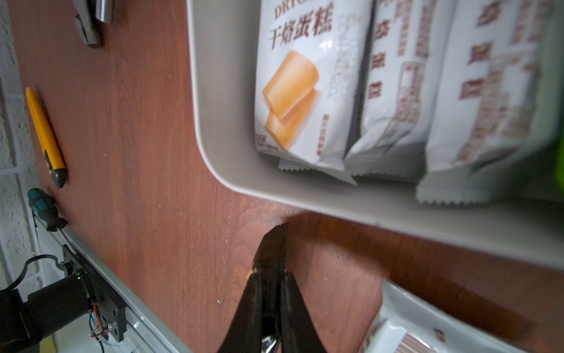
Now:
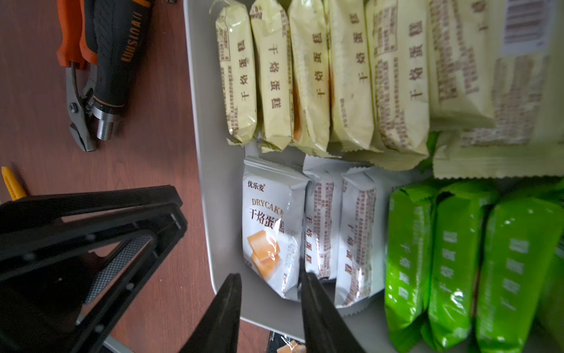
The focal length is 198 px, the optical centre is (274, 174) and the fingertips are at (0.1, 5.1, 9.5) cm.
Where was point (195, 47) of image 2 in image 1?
out of view
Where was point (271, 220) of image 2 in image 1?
[307, 21]
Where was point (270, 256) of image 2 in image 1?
[299, 99]
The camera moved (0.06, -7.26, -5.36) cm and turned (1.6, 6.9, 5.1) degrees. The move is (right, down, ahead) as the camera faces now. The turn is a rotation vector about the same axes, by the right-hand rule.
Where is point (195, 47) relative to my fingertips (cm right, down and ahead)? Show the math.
Match in image 1: out of view, so can't triangulate
Depth: about 10.8 cm
Right of the camera: about -4.3 cm
Down from the camera: about -6.5 cm
From the fingertips = (right, down, depth) - fingertips = (-4.3, -6.5, 10.8) - (0.1, 5.1, 9.5) = (-4.4, -11.6, 1.3) cm
Between the fingers? no
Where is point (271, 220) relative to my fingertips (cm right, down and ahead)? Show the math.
Match in image 1: (307, 21)
Lens distortion: small
With the camera's turn undone = (307, 21) rotated by (-1.6, -6.9, -5.1) degrees = (269, 30)
Disparity in y = 30 - 220 = -190 px
Pixels from centre = 30 - 174 = -144 px
Depth = (focal length * move down - pixels from centre * move ahead) / disparity = (198 * (-7.26) - (-144) * (-5.36)) / (-190) = (-1437.48 - 771.84) / (-190) = -2209.32 / (-190) = 11.6 cm
Right of the camera: about -0.2 cm
Down from the camera: about 2.5 cm
From the fingertips = (right, down, depth) - fingertips = (-0.2, 2.5, 11.6) - (0.1, 5.1, 9.5) = (-0.3, -2.6, 2.1) cm
Between the fingers? no
